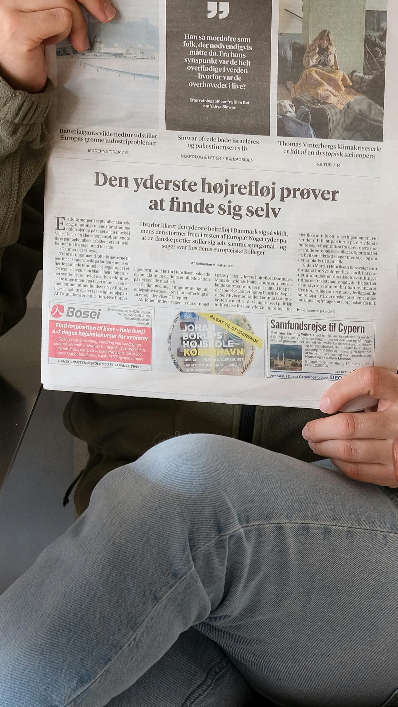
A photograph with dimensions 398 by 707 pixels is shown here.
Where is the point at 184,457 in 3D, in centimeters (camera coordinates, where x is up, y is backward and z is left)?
(-7, -95, 1)

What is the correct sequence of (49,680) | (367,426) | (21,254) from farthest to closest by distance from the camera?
(21,254)
(367,426)
(49,680)

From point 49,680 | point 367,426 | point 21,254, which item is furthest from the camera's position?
point 21,254

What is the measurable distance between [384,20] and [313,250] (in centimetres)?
17

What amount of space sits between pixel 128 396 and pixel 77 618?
1.23ft

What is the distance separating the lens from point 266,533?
36.6 inches

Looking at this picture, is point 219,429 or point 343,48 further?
point 219,429

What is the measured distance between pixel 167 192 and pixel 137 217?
0.03 meters

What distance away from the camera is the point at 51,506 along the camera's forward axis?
164 cm

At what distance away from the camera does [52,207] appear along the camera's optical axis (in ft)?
3.42

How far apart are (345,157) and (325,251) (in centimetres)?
7

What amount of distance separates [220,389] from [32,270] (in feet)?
1.08

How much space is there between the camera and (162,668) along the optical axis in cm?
96

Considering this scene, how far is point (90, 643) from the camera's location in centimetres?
86

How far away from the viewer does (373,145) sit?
38.7 inches

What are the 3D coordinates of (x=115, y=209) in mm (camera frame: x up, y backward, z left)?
(110, -1029, 64)

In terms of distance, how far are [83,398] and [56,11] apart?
1.29ft

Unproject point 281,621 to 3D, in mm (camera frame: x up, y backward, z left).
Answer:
(-192, -951, -59)

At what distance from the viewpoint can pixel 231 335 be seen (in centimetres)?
103

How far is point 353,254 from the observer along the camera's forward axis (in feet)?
3.28

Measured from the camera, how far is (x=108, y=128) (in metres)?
1.02

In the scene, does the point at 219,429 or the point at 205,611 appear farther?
the point at 219,429
